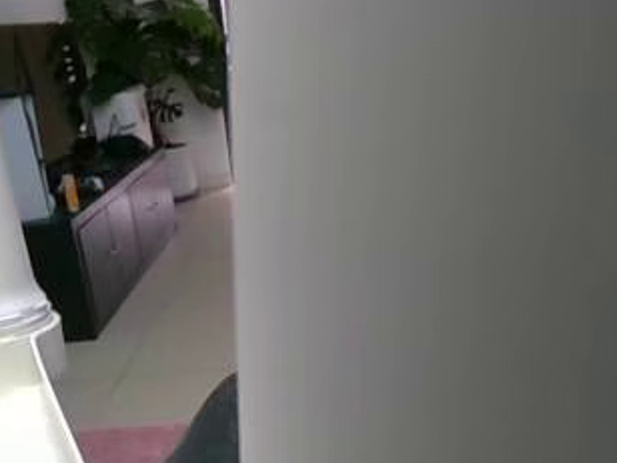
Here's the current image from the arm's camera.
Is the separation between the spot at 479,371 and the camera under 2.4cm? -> no
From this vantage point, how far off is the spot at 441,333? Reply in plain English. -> In this image, the depth of the spot at 441,333 is roughly 5.0cm.
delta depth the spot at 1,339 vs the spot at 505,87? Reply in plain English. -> Along the optical axis, the spot at 1,339 lies beyond the spot at 505,87 by 40.9cm.
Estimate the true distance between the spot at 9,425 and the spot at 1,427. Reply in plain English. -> Measured point to point, the spot at 9,425 and the spot at 1,427 are 0.4cm apart.
